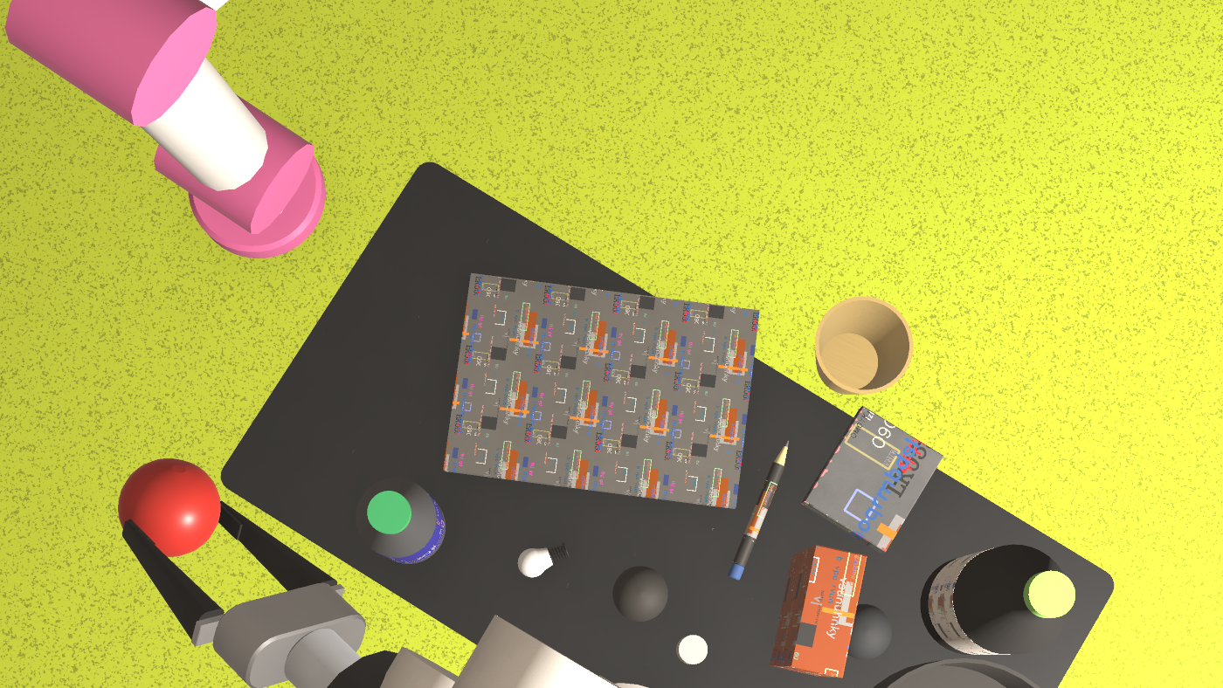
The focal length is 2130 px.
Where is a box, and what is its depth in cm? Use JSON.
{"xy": [872, 479], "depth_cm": 165.0}
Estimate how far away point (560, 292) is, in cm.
168.1
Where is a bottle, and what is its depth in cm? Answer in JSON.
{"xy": [997, 602], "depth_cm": 143.9}
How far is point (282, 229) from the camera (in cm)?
166.7
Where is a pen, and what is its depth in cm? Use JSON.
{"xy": [758, 515], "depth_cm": 166.1}
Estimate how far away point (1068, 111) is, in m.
1.725
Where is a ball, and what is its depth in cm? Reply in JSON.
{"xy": [869, 633], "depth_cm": 161.6}
